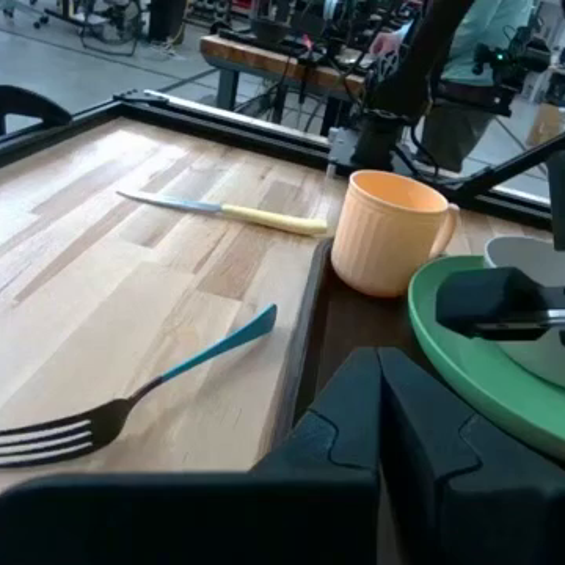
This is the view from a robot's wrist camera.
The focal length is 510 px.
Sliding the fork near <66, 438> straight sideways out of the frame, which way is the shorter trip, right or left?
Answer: Left
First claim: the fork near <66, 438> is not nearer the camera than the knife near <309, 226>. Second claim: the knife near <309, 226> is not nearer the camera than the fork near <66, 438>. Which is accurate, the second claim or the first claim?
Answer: The second claim
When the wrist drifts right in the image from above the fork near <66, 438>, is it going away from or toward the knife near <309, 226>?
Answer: Toward
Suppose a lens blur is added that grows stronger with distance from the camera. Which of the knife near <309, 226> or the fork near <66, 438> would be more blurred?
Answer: The knife
